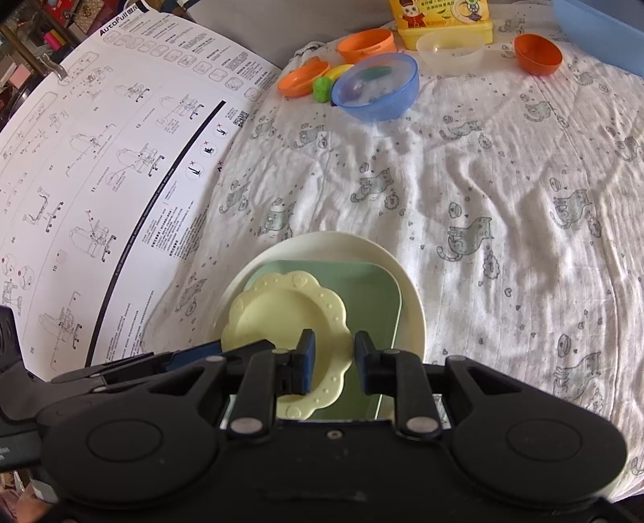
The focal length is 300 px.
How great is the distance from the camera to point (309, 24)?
0.487m

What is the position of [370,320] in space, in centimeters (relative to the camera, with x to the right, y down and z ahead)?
(2.5, 3.7, 20.0)

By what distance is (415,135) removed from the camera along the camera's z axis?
277 mm

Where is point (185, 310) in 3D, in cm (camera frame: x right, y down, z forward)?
(-17.3, 5.2, 31.7)

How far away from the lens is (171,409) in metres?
0.056

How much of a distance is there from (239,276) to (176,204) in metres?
0.235

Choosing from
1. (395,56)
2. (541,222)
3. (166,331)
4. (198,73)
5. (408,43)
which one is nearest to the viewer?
(541,222)

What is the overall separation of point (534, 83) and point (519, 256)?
0.244m

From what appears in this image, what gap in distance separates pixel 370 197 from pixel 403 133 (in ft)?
0.286

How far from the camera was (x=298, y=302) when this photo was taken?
0.173 m

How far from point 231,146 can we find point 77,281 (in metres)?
0.340

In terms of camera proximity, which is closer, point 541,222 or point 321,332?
point 321,332

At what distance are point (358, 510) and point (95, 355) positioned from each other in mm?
460

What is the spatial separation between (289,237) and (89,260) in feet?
1.048

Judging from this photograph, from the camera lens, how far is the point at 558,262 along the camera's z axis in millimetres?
170

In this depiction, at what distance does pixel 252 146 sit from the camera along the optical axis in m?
0.407

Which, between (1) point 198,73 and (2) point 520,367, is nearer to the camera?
(2) point 520,367

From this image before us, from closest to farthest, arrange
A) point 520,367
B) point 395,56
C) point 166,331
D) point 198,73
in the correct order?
point 520,367 → point 395,56 → point 166,331 → point 198,73

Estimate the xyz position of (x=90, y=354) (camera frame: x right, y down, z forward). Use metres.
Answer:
(-0.353, 0.129, 0.314)

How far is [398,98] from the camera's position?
26.5cm

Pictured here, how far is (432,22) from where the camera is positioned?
309 millimetres

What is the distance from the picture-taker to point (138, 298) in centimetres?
36.0
